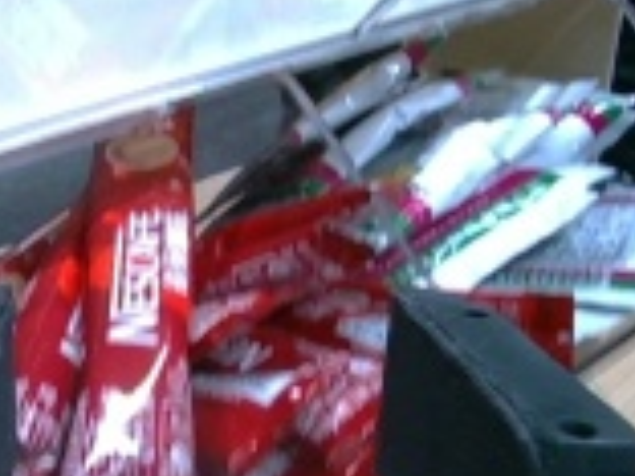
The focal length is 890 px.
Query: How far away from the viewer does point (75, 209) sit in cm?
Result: Looks like 18.0 cm.
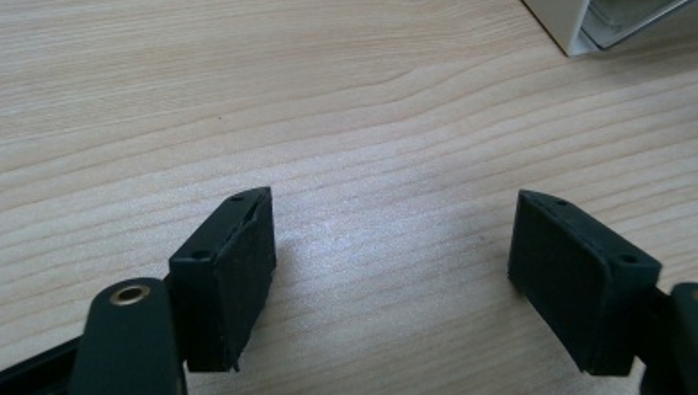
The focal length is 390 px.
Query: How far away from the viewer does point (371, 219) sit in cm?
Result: Looks like 11.4 cm.
